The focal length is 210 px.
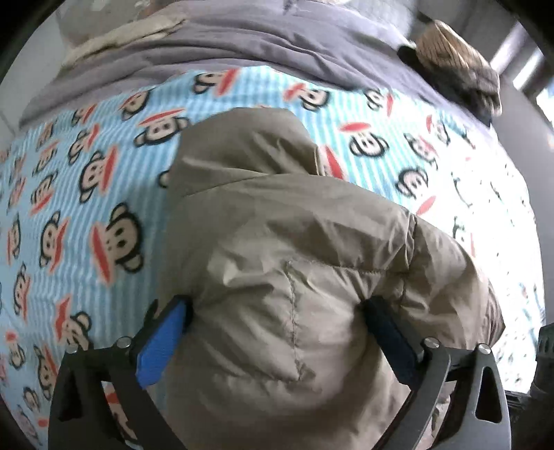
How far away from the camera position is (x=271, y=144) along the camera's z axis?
134 mm

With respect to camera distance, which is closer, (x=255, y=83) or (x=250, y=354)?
(x=250, y=354)

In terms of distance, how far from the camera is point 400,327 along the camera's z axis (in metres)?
0.077

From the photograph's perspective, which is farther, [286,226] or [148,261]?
[148,261]

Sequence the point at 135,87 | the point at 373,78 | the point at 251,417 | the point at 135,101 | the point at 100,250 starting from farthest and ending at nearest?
the point at 373,78
the point at 135,87
the point at 135,101
the point at 100,250
the point at 251,417

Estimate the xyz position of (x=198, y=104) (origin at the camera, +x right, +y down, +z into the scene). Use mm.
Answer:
(-119, -193, 253)

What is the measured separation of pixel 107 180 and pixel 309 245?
0.854 ft

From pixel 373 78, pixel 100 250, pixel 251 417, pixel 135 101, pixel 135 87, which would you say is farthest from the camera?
pixel 373 78

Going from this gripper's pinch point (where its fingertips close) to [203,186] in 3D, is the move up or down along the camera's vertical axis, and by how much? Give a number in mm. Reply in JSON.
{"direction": "up", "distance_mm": 66}

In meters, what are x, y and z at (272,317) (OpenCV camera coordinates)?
(-0.003, 0.035, 0.087)

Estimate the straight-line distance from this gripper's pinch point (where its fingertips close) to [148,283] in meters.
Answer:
0.130

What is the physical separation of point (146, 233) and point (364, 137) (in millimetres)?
316

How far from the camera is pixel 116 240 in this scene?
6.91 inches

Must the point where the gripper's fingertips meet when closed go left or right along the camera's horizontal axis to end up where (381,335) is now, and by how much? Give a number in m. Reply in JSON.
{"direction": "right", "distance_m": 0.050}

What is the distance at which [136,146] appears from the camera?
216 mm

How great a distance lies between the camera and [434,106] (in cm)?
36.5

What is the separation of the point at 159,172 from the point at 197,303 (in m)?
0.180

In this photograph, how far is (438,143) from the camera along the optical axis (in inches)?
12.04

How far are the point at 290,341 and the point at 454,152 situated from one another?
472mm

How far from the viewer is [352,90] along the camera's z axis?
325 mm

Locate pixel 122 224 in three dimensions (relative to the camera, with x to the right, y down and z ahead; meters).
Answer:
(-0.168, -0.012, 0.183)

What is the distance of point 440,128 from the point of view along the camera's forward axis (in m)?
0.324

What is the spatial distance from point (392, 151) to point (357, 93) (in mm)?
140

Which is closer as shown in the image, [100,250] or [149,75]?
[100,250]

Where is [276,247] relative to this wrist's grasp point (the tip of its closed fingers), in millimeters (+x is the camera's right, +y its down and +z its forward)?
(-1, -29, -31)

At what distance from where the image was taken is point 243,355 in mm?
82

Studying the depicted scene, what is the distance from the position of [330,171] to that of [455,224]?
0.705 feet
